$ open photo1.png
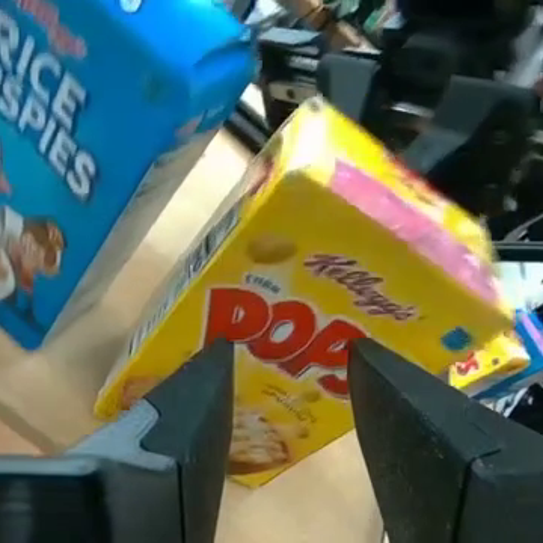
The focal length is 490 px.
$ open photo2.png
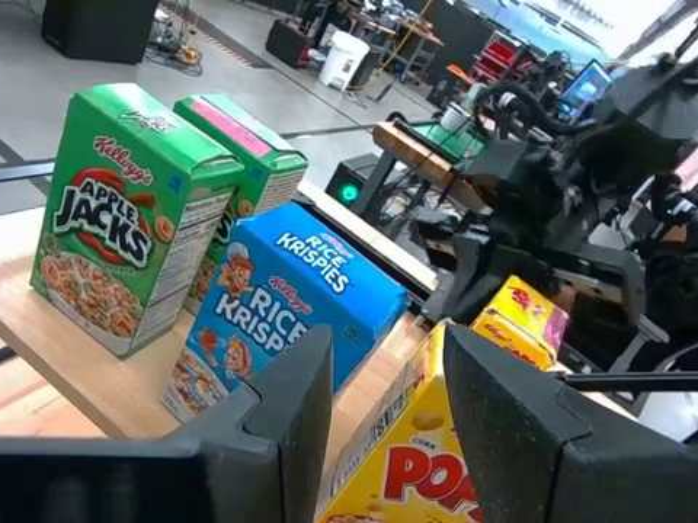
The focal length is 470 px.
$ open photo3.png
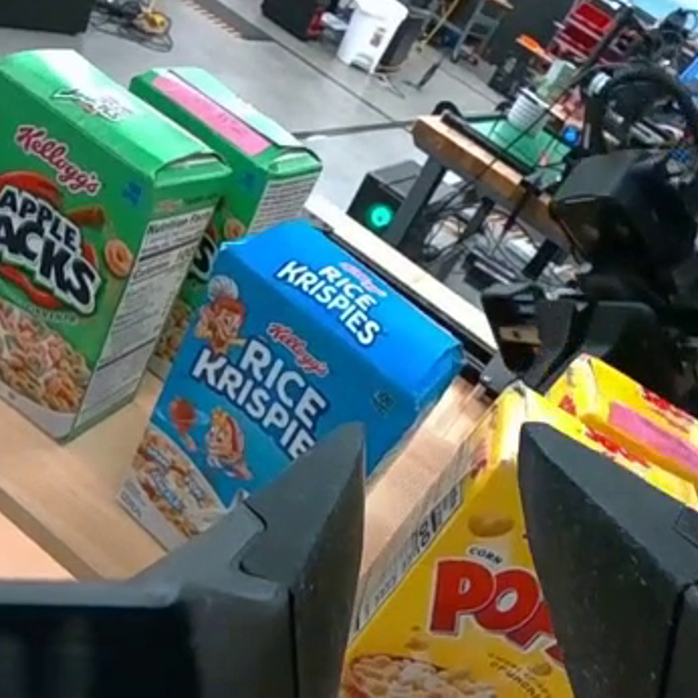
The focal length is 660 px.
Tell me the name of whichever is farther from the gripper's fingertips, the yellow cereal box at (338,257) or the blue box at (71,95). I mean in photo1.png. the blue box
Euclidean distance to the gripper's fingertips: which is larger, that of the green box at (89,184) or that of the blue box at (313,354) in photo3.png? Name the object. the green box
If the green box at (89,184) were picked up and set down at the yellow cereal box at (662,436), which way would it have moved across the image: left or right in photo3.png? right
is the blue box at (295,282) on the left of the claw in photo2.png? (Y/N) Y
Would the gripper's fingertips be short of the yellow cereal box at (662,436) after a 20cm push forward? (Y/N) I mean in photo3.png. N
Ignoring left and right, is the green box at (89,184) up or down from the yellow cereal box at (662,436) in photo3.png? up
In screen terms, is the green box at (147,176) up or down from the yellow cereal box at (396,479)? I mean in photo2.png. up
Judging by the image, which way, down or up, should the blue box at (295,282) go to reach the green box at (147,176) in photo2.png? up
